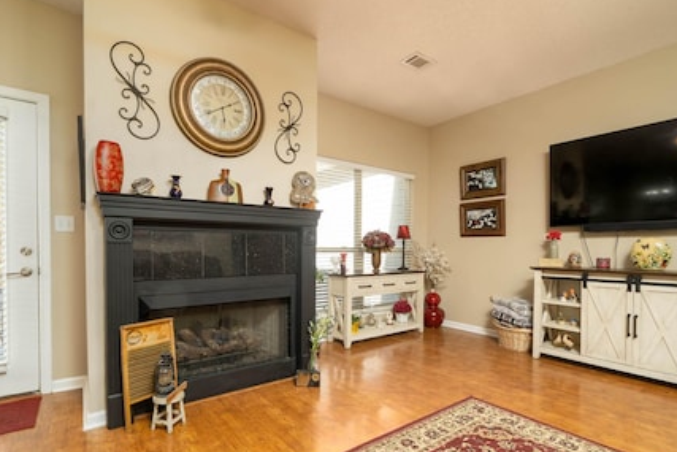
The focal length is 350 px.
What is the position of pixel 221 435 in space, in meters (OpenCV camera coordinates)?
(-0.65, 1.16, 1.86)

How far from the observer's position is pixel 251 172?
263 cm

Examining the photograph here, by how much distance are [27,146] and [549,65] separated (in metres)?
4.24

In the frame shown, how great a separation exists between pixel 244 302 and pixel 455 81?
2937mm

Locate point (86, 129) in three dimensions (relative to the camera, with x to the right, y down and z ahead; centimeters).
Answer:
(-144, -54, 206)

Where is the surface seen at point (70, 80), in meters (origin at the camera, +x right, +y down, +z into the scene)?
(-1.94, -1.03, 2.64)

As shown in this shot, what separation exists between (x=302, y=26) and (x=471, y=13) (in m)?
1.24

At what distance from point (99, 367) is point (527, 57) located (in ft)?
13.1

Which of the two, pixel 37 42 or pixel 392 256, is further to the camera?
pixel 392 256

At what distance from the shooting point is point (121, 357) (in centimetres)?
197

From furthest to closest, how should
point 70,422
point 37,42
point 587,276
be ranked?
point 587,276, point 37,42, point 70,422

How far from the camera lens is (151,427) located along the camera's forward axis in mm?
1945

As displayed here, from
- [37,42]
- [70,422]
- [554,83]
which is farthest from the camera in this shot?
[554,83]

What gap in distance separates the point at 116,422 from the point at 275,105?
234 cm

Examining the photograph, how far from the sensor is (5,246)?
2.35m

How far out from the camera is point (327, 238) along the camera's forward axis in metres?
4.04

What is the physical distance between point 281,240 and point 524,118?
303 centimetres

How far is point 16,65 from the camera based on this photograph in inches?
97.1

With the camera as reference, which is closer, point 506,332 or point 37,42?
point 37,42

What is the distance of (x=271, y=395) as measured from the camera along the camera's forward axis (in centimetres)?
237

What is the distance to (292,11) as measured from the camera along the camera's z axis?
2.68m

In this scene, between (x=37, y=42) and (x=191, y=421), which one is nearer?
(x=191, y=421)

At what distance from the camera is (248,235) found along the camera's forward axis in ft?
8.45
